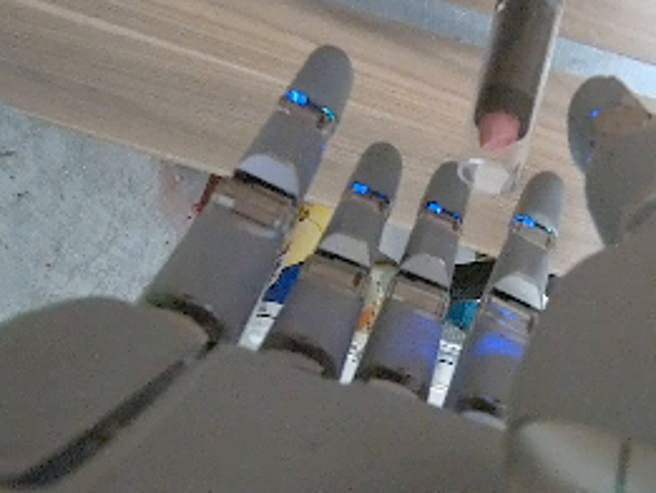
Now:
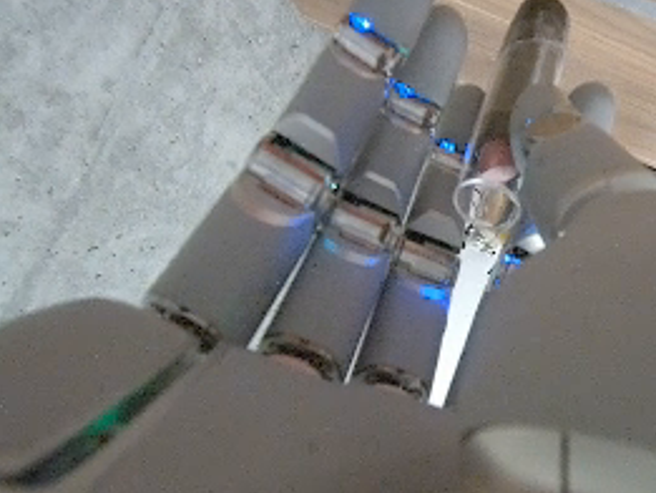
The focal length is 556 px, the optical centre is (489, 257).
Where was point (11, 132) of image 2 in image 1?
out of view
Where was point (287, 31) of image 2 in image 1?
out of view
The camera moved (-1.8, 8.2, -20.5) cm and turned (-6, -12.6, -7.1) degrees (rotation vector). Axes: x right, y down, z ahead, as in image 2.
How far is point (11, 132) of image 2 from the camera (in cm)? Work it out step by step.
In image 1: out of view, so can't triangulate
Depth by eye ≈ 41.6 cm
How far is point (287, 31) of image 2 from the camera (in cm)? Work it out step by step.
In image 1: out of view, so can't triangulate
Depth by eye ≈ 68.2 cm
